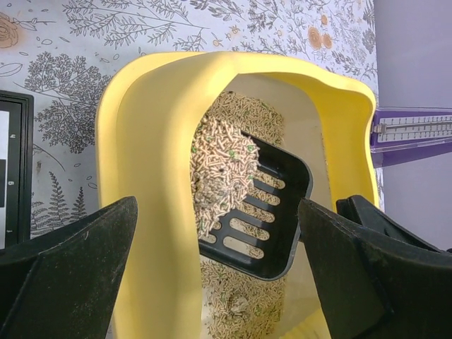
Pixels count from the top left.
(1) Is the black slotted scoop located at the right of the gripper, in this picture?
Solution: yes
(2) How far away does the black slotted scoop sit from the point where this was shot? Tell me briefly.
Solution: It's 23.8 centimetres away.
